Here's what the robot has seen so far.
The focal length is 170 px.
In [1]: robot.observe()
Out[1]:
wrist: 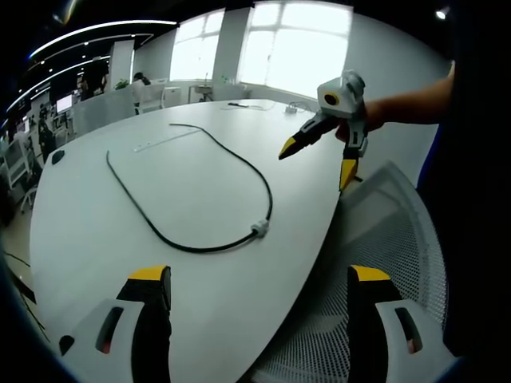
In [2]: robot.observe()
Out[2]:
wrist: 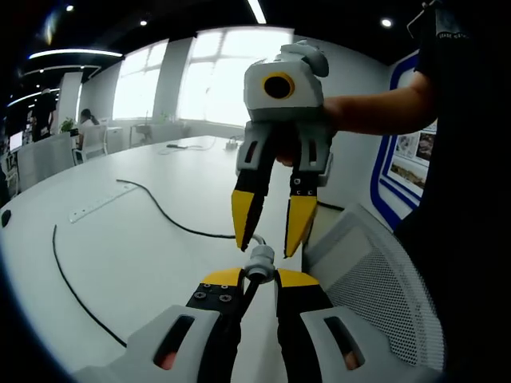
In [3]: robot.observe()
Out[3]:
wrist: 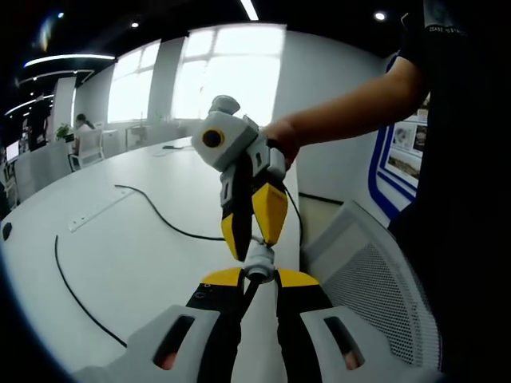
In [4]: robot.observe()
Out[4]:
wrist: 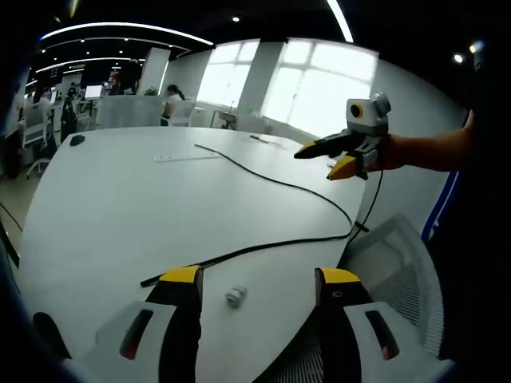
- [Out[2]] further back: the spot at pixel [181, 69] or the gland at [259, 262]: spot at pixel [181, 69]
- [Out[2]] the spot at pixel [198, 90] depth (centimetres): 241.9
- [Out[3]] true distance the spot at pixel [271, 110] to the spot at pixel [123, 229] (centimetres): 237.4
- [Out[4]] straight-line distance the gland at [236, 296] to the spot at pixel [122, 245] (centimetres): 19.7
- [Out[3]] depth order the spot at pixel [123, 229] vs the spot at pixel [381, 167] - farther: spot at pixel [381, 167]
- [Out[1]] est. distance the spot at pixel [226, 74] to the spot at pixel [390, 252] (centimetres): 359.5
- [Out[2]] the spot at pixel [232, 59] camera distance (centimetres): 208.9
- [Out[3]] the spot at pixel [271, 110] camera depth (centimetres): 224.3
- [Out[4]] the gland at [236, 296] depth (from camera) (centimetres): 20.4
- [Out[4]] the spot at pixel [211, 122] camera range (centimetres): 348.8
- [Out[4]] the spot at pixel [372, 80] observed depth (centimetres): 163.2
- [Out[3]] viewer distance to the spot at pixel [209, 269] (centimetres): 29.5
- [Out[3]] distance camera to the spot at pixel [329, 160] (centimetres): 219.8
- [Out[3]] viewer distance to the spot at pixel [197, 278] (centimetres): 27.0
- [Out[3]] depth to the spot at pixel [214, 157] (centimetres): 20.9
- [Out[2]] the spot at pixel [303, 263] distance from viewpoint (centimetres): 36.4
